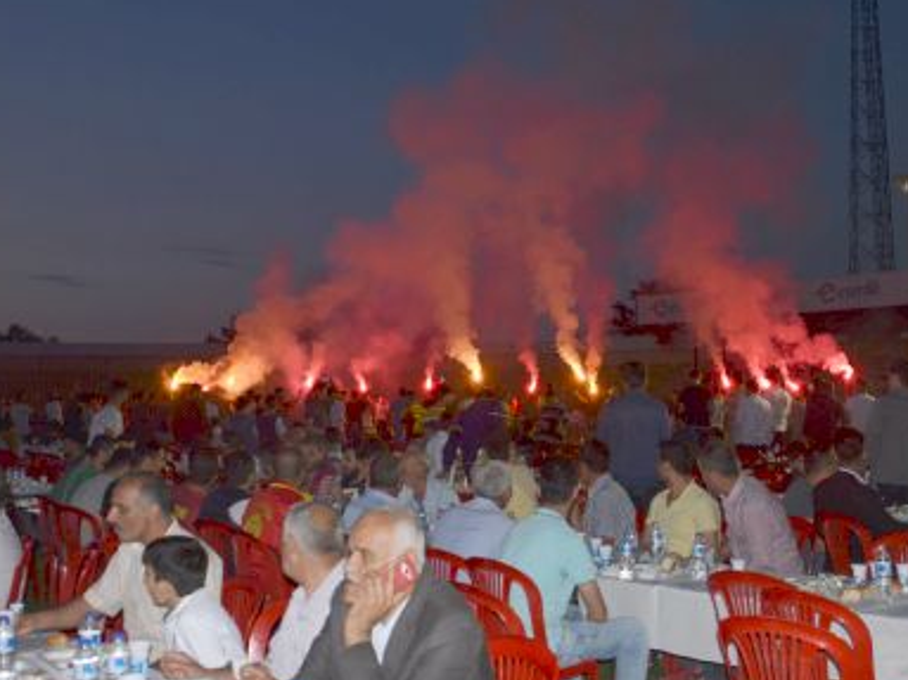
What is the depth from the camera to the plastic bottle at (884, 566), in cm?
592.2
